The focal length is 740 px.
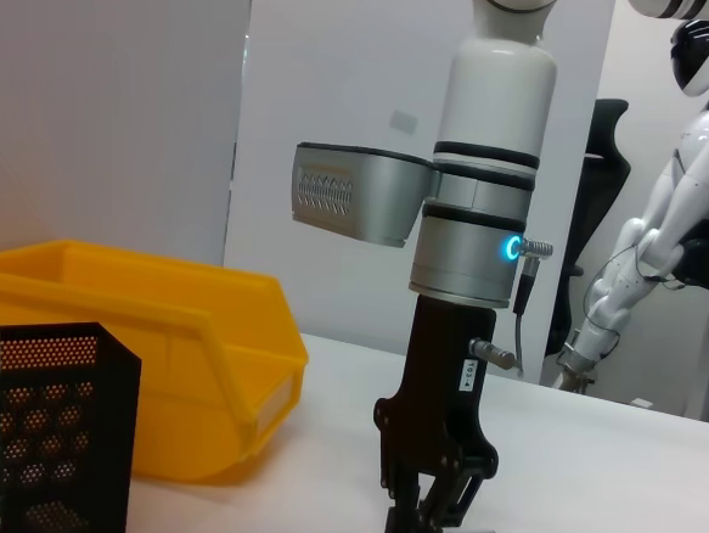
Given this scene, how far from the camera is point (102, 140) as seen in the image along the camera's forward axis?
25.39 inches

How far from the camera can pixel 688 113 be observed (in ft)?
7.971

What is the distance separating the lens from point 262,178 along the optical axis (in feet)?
2.927

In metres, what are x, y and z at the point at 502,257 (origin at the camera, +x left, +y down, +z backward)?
(-0.079, -0.005, -0.396)

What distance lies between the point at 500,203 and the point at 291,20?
1.798ft

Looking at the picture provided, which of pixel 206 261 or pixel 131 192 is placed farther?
pixel 206 261

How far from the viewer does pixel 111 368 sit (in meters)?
0.375

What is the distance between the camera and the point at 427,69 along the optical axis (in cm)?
83.7

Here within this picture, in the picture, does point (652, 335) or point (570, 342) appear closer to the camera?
point (570, 342)

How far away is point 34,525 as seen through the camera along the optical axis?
1.222ft

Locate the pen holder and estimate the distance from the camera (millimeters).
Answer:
(58,443), 369 millimeters

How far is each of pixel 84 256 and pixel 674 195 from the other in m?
1.604

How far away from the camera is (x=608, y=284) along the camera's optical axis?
1.967 m

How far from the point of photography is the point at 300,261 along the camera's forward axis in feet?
2.946

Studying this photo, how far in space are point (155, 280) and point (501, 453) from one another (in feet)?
1.034

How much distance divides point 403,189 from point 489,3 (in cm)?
11.6

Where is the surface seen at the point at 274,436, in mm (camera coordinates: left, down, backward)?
(63, 134, -583)

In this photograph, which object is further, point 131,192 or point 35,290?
point 131,192
